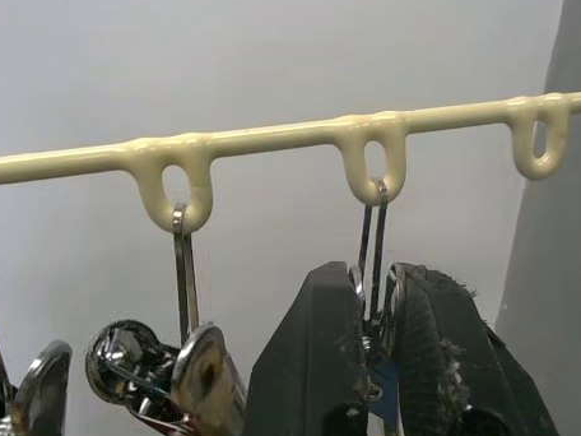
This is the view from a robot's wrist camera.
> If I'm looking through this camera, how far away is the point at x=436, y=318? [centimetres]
8
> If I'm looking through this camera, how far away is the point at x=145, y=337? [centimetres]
10
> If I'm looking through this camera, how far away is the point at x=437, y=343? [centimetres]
7
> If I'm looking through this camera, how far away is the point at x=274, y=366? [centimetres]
7
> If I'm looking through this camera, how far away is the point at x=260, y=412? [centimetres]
6
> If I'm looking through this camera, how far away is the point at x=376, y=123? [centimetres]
10
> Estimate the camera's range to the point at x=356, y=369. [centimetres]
7
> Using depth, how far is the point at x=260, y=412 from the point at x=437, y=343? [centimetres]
3
